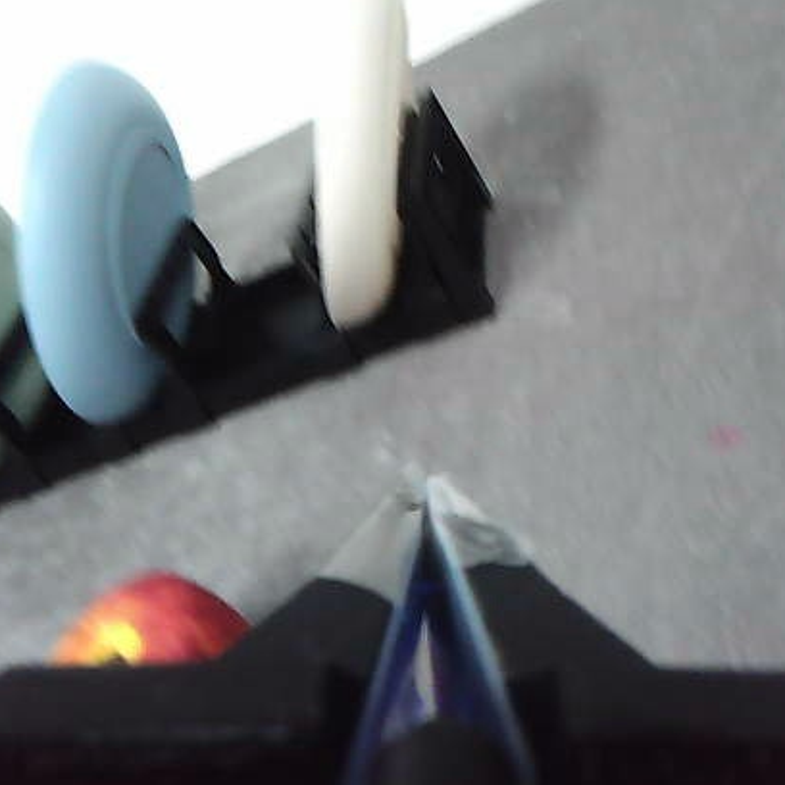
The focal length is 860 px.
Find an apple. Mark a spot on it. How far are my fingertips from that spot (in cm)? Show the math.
Where the fingertips would meet: at (426, 497), depth ≈ 13.4 cm
Apple: at (156, 620), depth ≈ 30.1 cm
Ahead = object depth - fingertip depth = 30.1 - 13.4 = 16.7 cm
Right of the fingertips ≈ -9.3 cm
Down from the fingertips ≈ 7.4 cm
Distance = sqrt(ahead^2 + right^2 + down^2) = sqrt(16.7^2 + (-9.3)^2 + 7.4^2) = 20.5 cm
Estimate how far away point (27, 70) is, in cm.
79.3
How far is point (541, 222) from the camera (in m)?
0.481
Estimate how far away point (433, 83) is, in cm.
71.2
